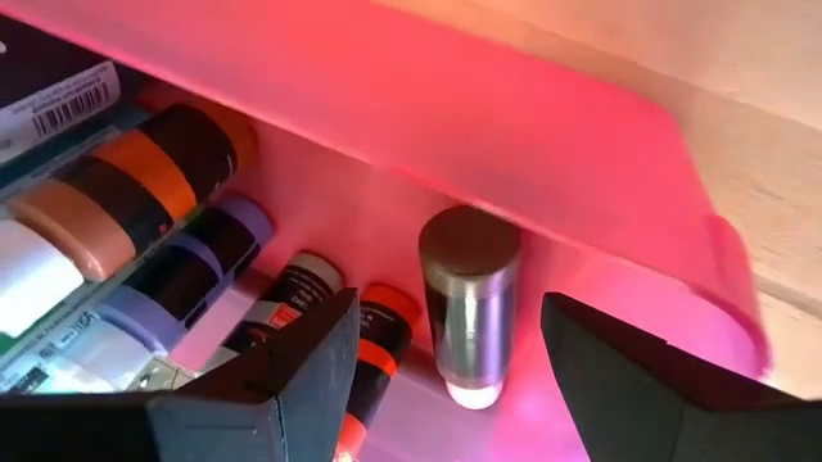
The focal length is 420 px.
the tray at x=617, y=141 left/right of gripper	Right.
the silver bottle offset left or right of the gripper	Right: 0.01 meters.
TCP advance needed to reach the silver bottle	0.03 meters.
